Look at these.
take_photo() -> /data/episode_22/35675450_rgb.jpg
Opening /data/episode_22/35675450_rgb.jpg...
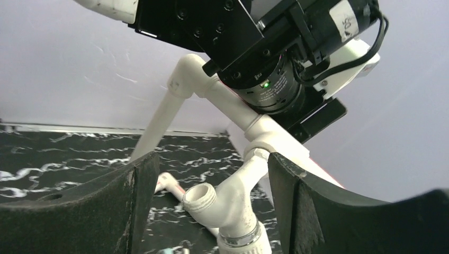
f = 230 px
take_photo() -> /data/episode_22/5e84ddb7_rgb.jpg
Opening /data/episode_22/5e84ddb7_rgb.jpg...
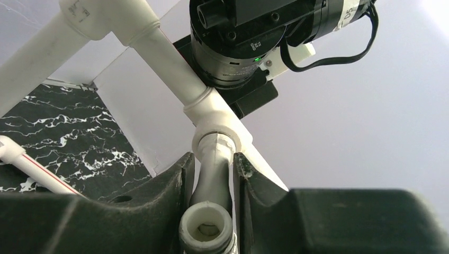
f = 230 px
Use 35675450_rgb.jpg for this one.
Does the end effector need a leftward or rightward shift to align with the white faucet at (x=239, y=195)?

To grasp the white faucet at (x=239, y=195), the jaws have to slide right.

